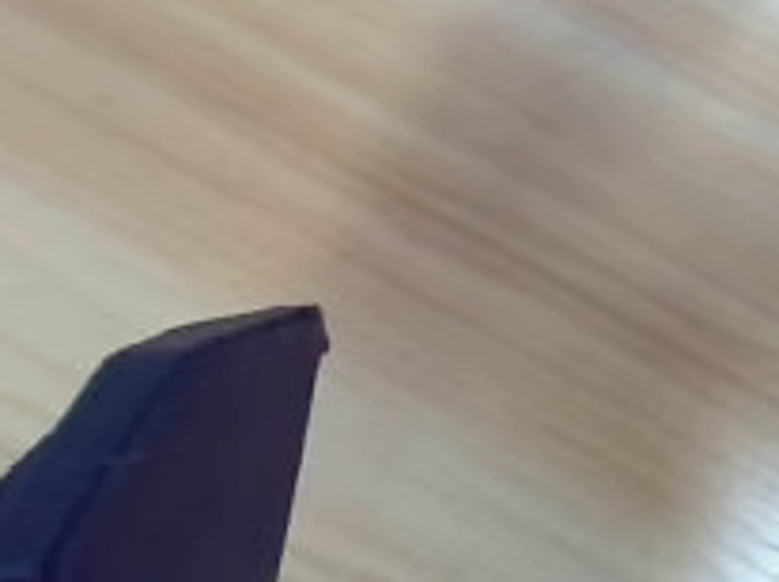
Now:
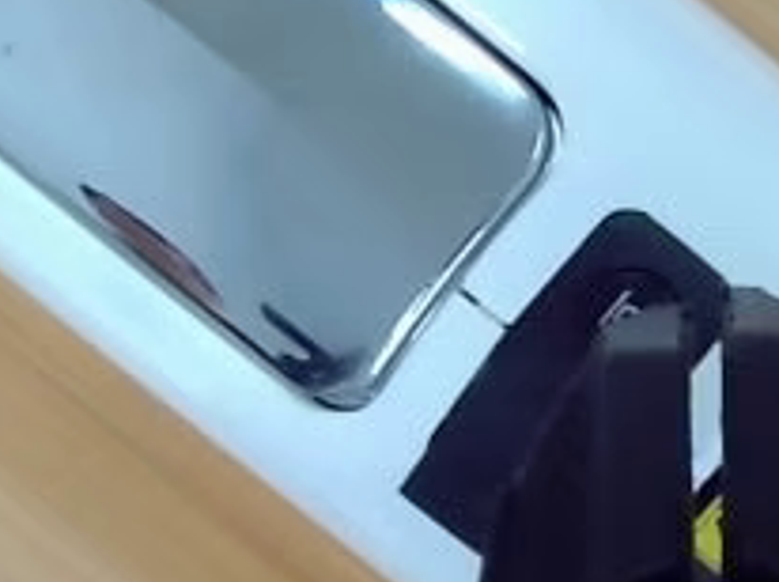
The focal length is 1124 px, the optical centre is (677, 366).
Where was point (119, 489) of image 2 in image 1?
out of view
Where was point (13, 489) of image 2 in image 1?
out of view
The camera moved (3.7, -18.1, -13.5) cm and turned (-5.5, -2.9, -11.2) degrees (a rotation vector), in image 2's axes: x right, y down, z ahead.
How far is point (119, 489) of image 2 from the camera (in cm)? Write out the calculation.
In image 1: out of view, so can't triangulate
Depth by eye ≈ 36.9 cm
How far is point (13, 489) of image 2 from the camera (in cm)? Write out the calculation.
In image 1: out of view, so can't triangulate
Depth by eye ≈ 37.1 cm
